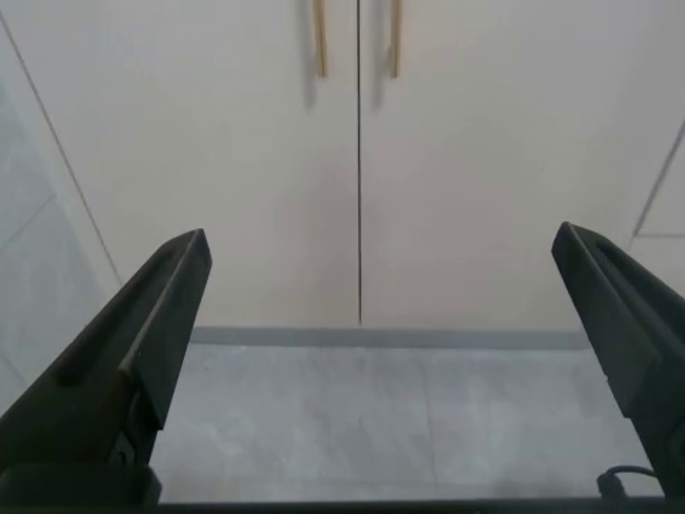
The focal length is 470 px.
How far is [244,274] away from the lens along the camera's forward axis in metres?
0.723

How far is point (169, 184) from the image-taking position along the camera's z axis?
62.5 centimetres

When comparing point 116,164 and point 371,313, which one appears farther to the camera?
point 371,313

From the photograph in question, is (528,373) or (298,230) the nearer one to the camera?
(298,230)

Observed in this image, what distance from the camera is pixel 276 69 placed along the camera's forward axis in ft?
1.732

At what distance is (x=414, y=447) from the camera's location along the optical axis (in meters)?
0.731

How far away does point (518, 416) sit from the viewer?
0.763 metres

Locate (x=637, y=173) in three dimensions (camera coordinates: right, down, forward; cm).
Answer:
(38.4, -10.9, 59.0)

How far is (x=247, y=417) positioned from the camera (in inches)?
30.95

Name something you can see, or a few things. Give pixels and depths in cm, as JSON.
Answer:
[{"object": "double cabinet doors", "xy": [358, 143], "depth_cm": 58.5}]

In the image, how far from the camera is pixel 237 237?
678mm

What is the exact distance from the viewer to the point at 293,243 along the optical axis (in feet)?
2.236

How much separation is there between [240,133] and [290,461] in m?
0.503

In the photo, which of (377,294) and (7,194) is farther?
(377,294)

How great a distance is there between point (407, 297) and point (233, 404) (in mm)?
359

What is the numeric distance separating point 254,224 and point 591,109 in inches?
18.07

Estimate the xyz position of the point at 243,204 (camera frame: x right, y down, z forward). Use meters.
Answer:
(-0.138, -0.071, 0.643)

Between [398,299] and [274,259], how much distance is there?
0.689ft
